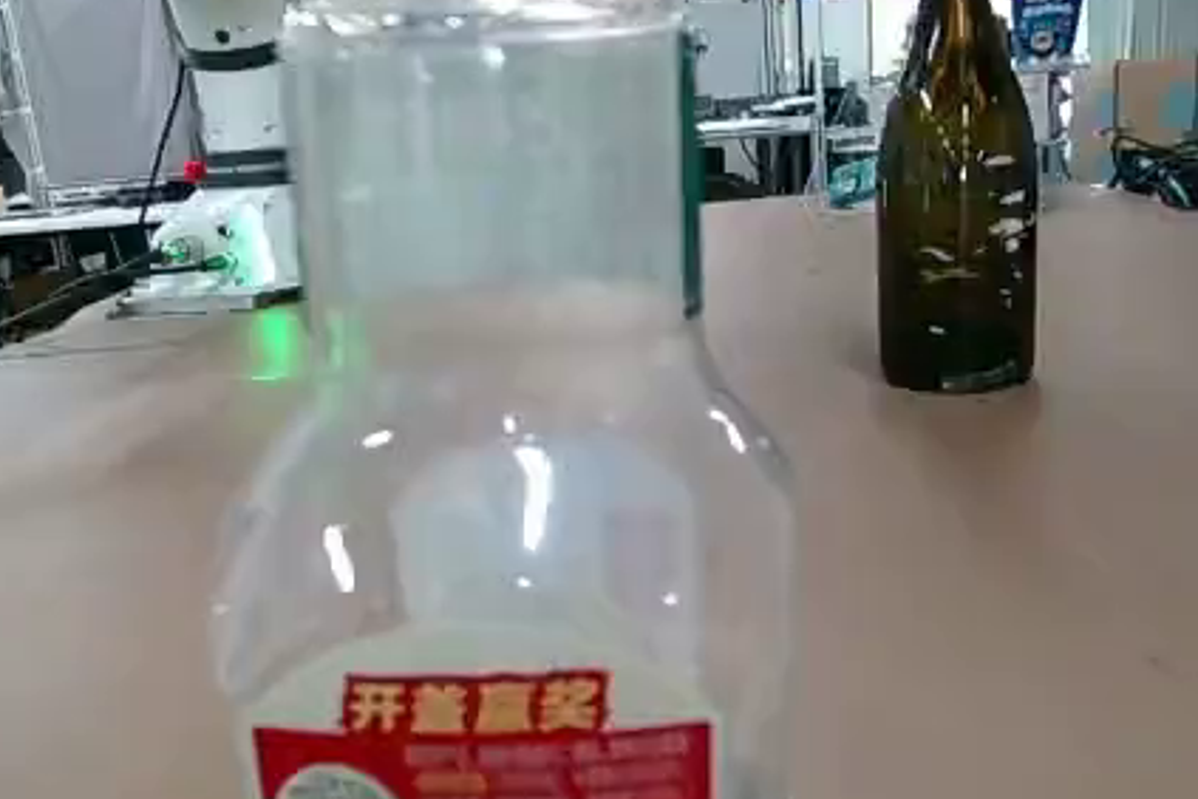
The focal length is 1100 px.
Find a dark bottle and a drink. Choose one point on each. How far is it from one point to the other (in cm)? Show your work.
Dark bottle: at (958, 154), depth ~ 57.5 cm
Drink: at (505, 610), depth ~ 9.5 cm
Offset in the image plane ~ 24.4 cm
Depth offset = 57.5 - 9.5 = 48.0 cm
Total distance = sqrt(offset in the image plane**2 + depth offset**2) = sqrt(24.4**2 + 48.0**2) = 53.8 cm
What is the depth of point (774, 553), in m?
0.113
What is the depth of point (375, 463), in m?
0.102
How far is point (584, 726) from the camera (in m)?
0.096
